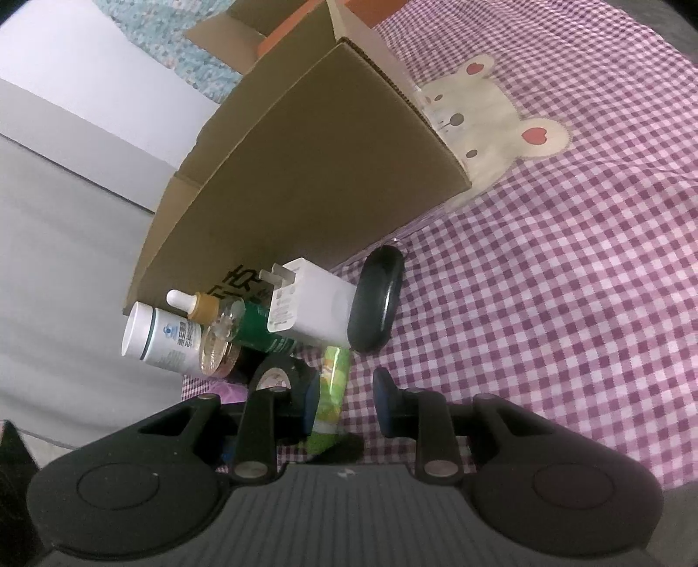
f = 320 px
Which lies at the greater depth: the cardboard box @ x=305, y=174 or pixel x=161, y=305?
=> Pixel x=161, y=305.
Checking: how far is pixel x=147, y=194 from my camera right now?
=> 101.6 centimetres.
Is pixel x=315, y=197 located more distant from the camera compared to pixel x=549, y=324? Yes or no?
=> Yes.
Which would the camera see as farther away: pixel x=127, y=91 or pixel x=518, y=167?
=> Pixel x=127, y=91.
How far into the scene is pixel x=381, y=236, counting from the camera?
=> 20.4 centimetres.
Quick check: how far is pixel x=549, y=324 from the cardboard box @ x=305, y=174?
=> 13.4 centimetres.
